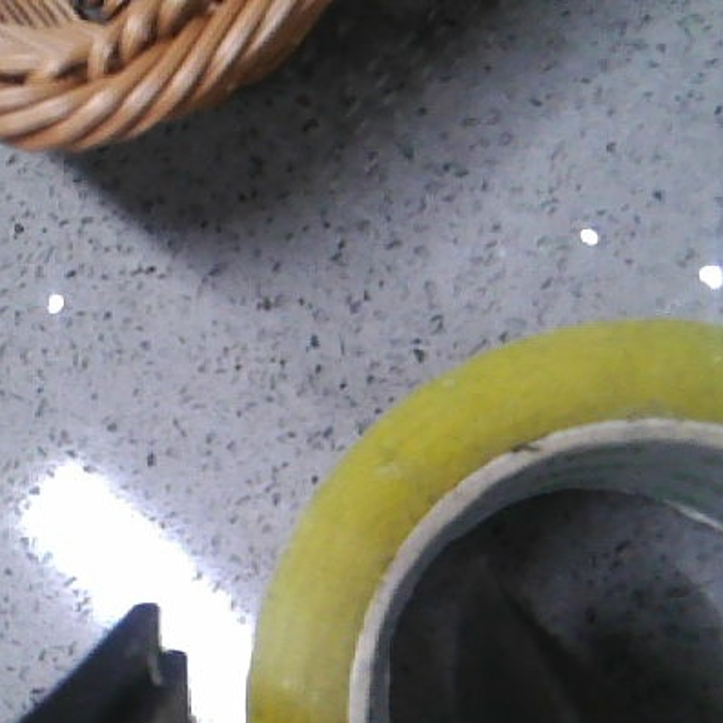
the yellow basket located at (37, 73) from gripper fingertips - 9.4 cm.
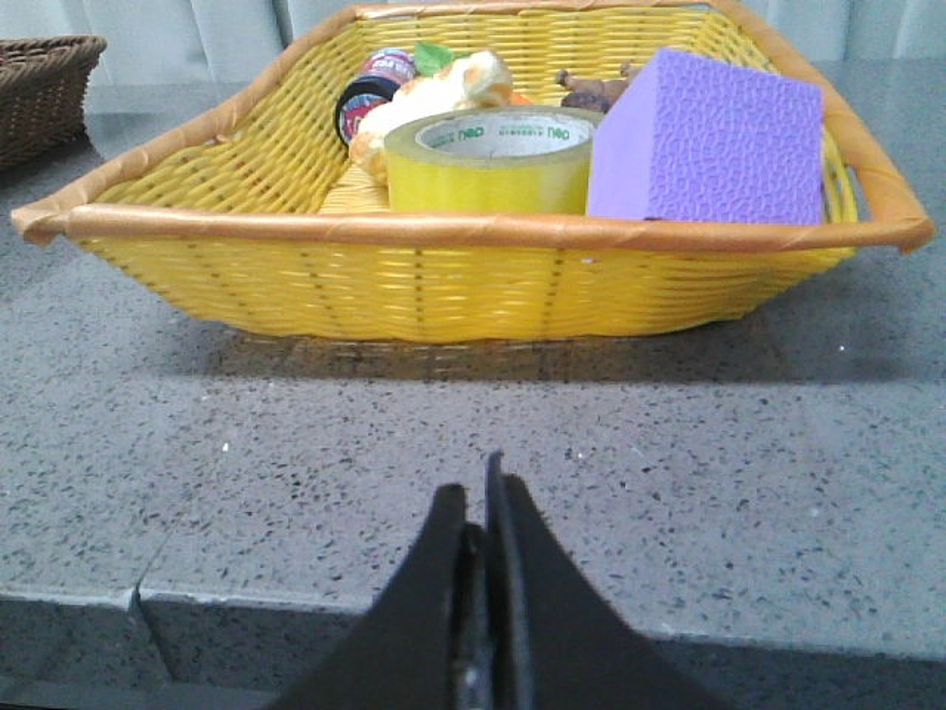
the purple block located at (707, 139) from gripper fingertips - 17.2 cm.
